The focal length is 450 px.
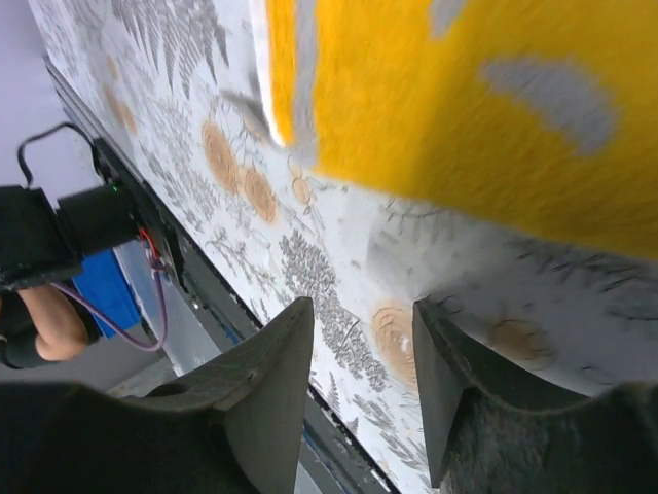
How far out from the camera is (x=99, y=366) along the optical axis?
2324mm

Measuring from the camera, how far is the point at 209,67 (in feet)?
0.693

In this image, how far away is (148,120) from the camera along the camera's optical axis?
1.087 ft

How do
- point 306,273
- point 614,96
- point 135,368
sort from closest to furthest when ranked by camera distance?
point 614,96 < point 306,273 < point 135,368

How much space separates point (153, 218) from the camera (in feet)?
1.363

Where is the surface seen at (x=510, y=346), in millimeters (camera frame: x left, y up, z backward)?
(-52, -28, -123)

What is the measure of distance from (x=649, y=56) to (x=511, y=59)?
26mm

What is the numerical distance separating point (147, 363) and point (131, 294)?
1.474 metres

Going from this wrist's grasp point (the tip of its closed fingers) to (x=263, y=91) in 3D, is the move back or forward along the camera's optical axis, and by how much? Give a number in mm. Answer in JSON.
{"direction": "forward", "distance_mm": 31}

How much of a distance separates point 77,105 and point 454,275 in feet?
1.899

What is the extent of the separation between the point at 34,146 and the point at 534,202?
754mm

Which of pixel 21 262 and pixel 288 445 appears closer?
pixel 288 445

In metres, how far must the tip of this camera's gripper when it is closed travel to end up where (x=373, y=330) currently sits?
0.040

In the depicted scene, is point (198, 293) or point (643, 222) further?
point (198, 293)

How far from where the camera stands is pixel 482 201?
111mm

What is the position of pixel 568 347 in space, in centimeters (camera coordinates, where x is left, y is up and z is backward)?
(-6.0, -2.5, -10.7)

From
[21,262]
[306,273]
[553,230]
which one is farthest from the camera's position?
[21,262]

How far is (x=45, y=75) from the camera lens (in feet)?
2.083

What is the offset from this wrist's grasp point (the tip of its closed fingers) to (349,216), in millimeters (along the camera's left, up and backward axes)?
(4, 30, -17)

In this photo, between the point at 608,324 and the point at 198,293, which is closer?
the point at 608,324

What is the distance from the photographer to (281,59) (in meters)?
0.160

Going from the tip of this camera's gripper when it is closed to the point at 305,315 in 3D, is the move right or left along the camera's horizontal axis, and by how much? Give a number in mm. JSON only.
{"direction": "left", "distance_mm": 18}

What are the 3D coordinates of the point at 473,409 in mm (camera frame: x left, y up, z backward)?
(-21, -23, -62)

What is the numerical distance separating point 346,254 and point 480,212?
0.239ft

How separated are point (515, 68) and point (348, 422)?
0.699 feet

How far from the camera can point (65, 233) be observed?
42.5cm

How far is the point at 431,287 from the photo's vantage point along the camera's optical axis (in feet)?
0.465
